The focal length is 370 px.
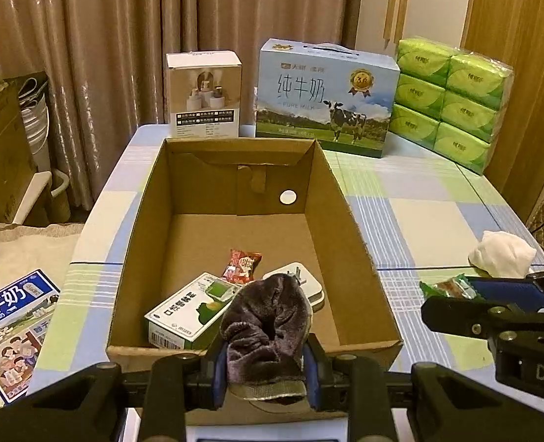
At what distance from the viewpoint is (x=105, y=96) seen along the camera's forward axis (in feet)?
4.780

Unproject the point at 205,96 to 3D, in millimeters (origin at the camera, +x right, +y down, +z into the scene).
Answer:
(-121, -230, 639)

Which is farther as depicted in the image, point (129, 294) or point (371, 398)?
point (129, 294)

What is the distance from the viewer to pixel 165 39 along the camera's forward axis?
137.4 centimetres

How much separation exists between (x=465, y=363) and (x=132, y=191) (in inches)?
22.29

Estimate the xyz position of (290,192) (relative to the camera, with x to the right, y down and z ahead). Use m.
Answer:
(0.027, -0.043, 0.546)

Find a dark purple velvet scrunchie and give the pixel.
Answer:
(266, 327)

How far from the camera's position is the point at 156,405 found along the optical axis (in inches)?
2.77

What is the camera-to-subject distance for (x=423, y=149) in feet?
2.671

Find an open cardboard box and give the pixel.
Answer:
(344,267)

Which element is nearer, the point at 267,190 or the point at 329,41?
the point at 267,190

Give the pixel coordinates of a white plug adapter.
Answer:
(302, 278)

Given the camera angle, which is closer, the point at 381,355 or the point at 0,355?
the point at 381,355

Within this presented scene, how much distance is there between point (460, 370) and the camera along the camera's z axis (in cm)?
36.3

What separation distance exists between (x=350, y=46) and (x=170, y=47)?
0.772 metres

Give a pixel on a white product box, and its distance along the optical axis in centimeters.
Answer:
[204, 87], 62.8 centimeters

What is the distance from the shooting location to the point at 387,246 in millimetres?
537

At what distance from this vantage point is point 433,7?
805mm

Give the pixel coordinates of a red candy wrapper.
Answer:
(244, 266)

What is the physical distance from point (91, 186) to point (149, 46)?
75.7 centimetres

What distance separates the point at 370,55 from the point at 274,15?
2.839 ft

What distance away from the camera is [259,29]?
4.544ft

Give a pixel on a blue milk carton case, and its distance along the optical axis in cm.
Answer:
(324, 96), 69.1 cm
